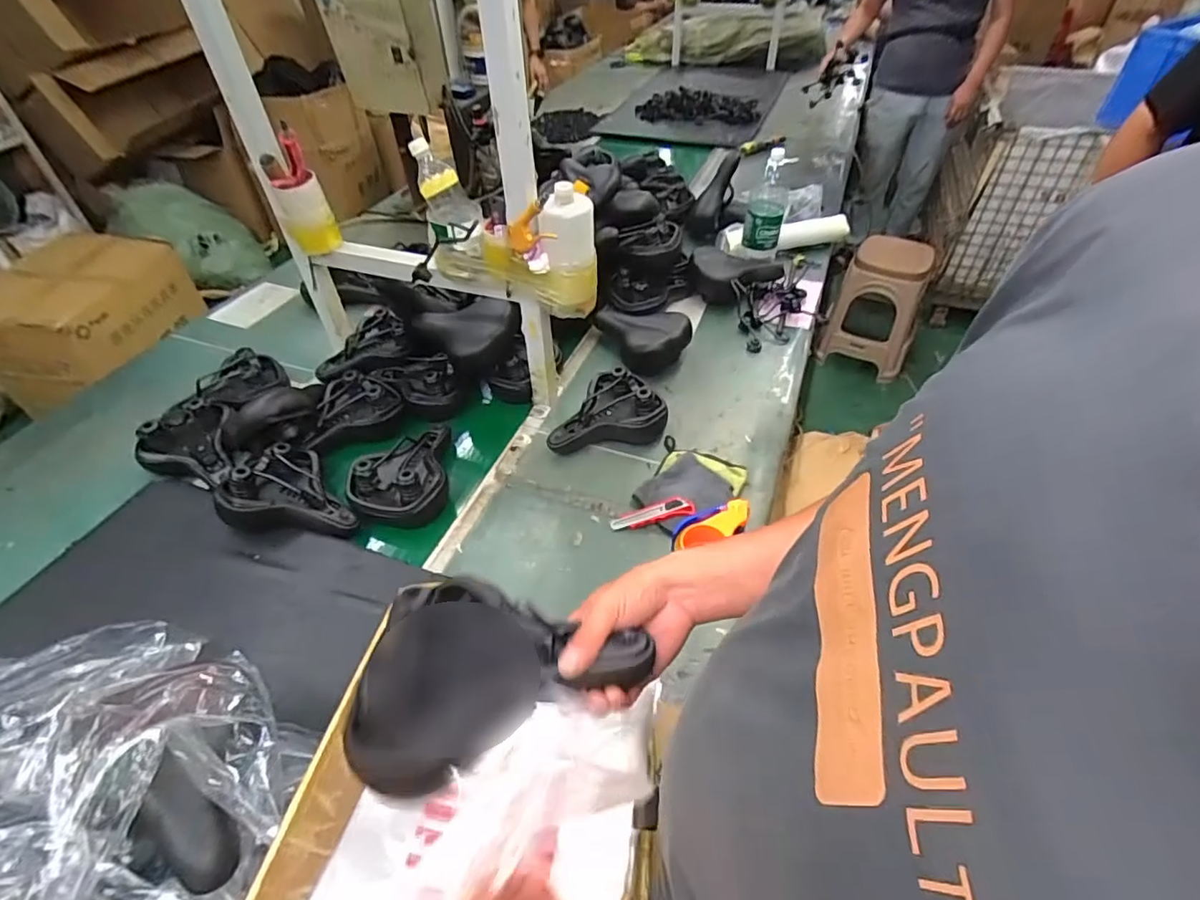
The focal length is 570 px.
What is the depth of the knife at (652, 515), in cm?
100.9
